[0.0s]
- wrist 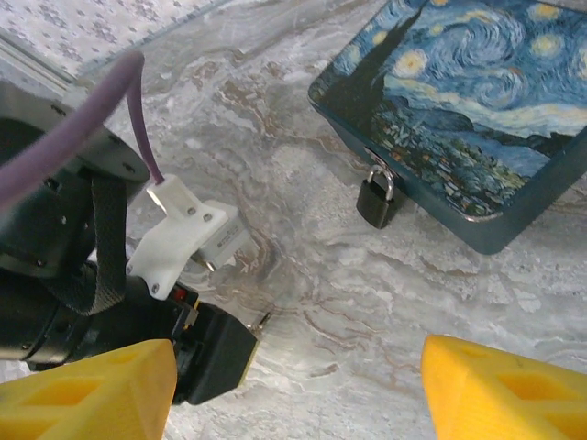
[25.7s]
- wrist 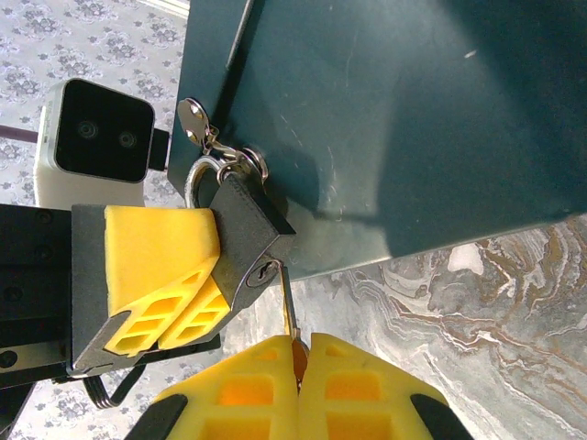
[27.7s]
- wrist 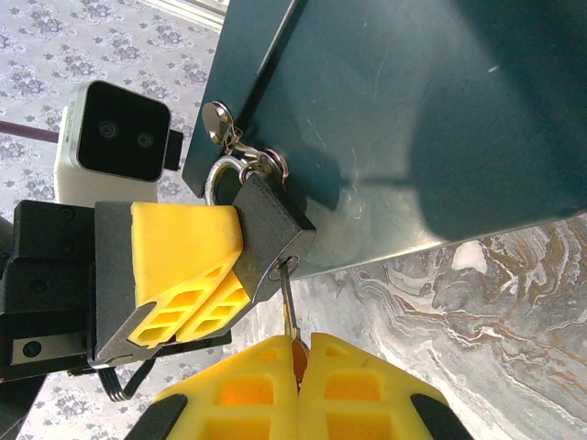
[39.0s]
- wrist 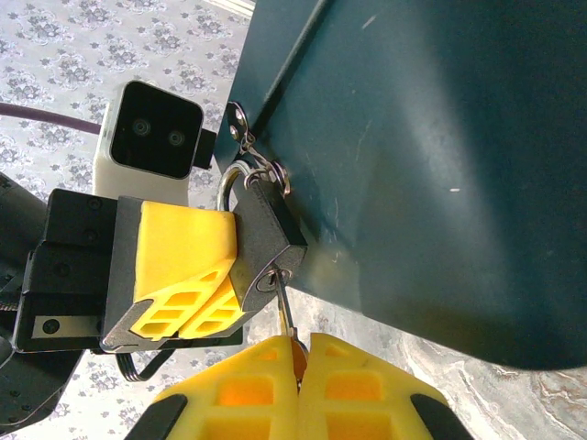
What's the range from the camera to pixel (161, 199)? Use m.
0.190 m.
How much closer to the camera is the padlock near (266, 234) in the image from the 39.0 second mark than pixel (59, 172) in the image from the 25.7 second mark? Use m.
0.051 m.
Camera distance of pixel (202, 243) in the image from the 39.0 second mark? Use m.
0.114 m.
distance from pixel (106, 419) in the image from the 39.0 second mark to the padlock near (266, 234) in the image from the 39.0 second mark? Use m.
0.710 m.
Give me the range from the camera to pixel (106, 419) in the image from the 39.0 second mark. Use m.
0.632 m.
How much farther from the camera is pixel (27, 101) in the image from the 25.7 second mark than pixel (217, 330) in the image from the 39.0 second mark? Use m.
0.458 m.
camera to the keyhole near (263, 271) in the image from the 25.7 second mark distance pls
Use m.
0.107 m.
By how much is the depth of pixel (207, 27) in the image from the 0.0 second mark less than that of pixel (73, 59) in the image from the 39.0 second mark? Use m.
0.084 m.
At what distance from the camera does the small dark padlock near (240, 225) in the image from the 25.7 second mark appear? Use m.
0.104 m.
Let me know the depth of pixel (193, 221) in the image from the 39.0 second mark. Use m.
0.116 m.
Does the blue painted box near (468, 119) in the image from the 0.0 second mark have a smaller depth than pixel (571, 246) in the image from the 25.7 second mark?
No.
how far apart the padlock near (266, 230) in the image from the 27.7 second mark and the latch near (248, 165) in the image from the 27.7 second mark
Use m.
0.023 m.
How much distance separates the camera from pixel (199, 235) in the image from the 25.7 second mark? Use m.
0.110 m.
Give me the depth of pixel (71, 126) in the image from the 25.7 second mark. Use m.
0.159 m.
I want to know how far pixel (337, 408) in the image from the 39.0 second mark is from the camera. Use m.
0.060 m.
